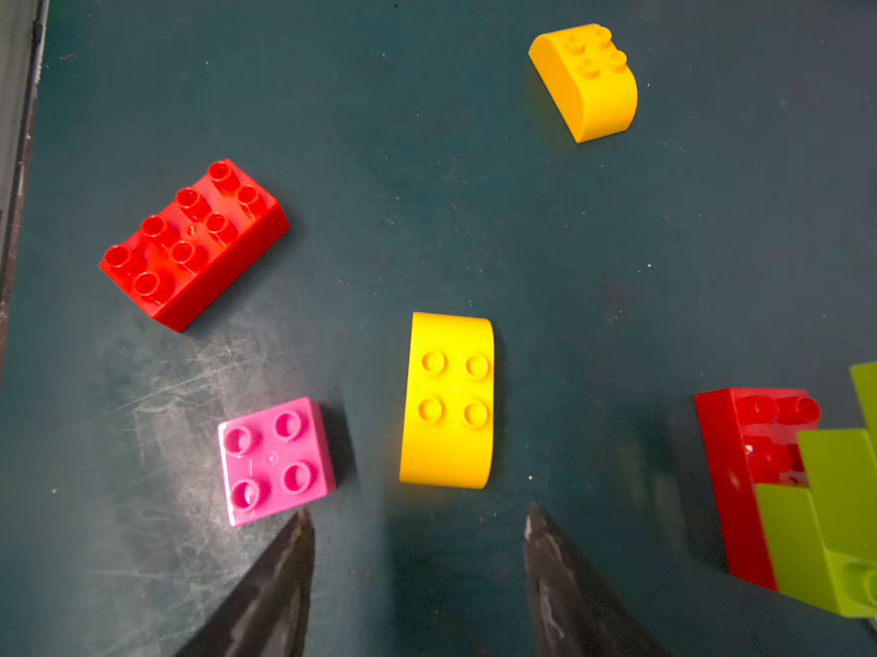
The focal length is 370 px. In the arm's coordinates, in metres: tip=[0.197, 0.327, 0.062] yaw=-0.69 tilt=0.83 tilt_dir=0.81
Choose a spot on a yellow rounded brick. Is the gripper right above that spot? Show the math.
Yellow rounded brick: pixel (448, 398)
Going straight down, the gripper lands at: (402, 513)
Gap right in the picture ≈ 0.015 m
Gap up in the picture ≈ 0.037 m
Picture right, in the arm's axes = (cos(yaw), sin(yaw)) = (cos(-0.69), sin(-0.69)) = (0.771, -0.637)
Picture up, in the arm's axes = (-sin(yaw), cos(yaw)) = (0.637, 0.771)
Move = gap right × picture right + gap up × picture up = 0.015 × (0.771, -0.637) + 0.037 × (0.637, 0.771) = (0.035, 0.019) m
New position = tip + move = (0.197, 0.327) + (0.035, 0.019) = (0.232, 0.346) m
Distance to move = √(0.035² + 0.019²) = 0.040 m
Lined up (within 0.02 m)? 0.040 ≥ 0.02, so no
